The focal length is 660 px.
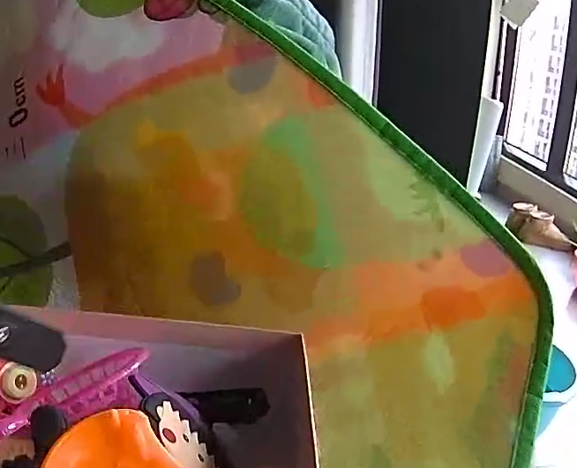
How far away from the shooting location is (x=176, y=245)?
45.2cm

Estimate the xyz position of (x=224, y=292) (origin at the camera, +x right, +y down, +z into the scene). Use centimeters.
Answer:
(-4.3, 3.9, 44.1)

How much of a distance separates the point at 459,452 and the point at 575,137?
10.215 feet

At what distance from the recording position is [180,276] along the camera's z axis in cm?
44.8

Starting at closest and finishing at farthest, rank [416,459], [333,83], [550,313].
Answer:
[416,459], [550,313], [333,83]

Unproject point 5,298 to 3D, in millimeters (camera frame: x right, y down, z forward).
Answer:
(-220, 48, 479)

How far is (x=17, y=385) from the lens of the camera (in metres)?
0.33

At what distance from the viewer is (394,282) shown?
1.413 feet

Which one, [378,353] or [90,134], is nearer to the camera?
[378,353]

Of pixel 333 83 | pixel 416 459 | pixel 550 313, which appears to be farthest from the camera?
pixel 333 83

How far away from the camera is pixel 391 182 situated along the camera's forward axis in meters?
0.45

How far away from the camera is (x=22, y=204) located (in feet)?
1.64

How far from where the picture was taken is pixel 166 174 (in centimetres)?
46.2

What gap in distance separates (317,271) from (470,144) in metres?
0.77

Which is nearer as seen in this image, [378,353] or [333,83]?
[378,353]

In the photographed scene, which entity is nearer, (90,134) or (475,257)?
(475,257)

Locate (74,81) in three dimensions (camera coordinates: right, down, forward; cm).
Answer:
(-16.6, -12.6, 50.0)

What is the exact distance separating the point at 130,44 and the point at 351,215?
21.9cm

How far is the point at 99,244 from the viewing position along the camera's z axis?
18.35 inches

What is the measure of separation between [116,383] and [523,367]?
0.835ft

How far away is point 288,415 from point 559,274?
7.863 feet

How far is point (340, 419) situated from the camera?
386mm

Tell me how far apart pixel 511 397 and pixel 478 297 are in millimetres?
69
